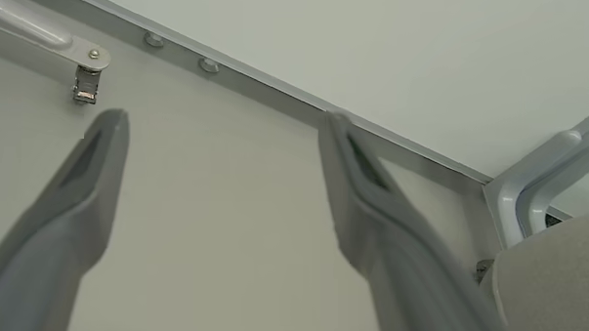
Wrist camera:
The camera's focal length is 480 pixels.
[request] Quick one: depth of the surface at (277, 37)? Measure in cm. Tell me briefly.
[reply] The surface at (277, 37) has a depth from the camera of 72.6 cm.
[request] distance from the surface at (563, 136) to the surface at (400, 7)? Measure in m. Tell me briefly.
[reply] The distance separating the surface at (563, 136) and the surface at (400, 7) is roughly 0.371 m.
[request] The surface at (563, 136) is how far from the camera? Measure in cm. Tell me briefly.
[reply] In camera coordinates, the surface at (563, 136) has a depth of 85.1 cm.
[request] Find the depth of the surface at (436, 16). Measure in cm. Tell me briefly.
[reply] In this image, the depth of the surface at (436, 16) is roughly 69.0 cm.
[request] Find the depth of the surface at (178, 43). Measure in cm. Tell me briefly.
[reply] The surface at (178, 43) appears at a camera distance of 71.4 cm.
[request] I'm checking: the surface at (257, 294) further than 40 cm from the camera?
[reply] yes
